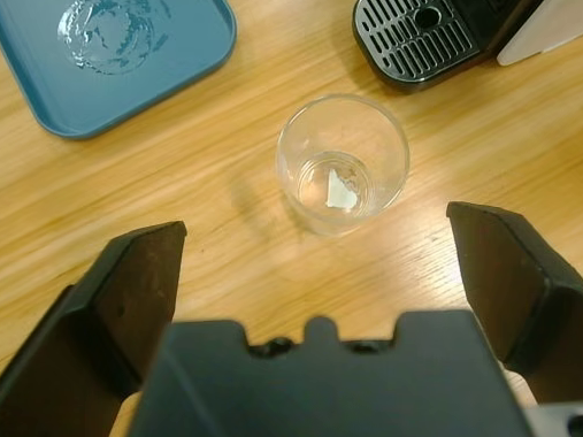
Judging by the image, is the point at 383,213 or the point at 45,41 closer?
the point at 383,213

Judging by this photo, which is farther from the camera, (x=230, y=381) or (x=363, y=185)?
(x=363, y=185)

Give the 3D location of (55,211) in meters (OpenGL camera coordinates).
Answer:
(-0.179, 0.005, -0.272)

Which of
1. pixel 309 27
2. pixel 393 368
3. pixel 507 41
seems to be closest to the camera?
pixel 393 368

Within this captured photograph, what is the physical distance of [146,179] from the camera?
274 mm

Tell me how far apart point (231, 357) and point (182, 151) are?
0.817 ft

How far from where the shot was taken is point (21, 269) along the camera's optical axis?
0.871 feet

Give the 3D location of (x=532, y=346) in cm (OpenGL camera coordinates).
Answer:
(5.7, -3.0, -7.5)

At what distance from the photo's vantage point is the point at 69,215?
0.271m

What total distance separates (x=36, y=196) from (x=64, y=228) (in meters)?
0.034

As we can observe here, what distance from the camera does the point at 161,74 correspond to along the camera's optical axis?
28.5cm

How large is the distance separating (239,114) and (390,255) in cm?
16.2

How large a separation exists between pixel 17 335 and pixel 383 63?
33.6cm

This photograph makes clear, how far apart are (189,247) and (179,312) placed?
0.049 meters

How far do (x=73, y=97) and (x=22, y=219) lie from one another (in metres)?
0.102

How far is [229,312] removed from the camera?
0.255 meters

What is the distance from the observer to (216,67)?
282 mm

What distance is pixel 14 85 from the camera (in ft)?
0.949

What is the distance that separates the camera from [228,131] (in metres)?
0.278

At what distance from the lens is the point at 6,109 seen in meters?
0.286

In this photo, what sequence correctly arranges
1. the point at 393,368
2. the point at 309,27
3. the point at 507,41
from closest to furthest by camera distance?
the point at 393,368
the point at 507,41
the point at 309,27

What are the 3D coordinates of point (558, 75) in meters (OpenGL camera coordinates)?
(0.217, 0.117, -0.274)

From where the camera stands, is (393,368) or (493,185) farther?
(493,185)
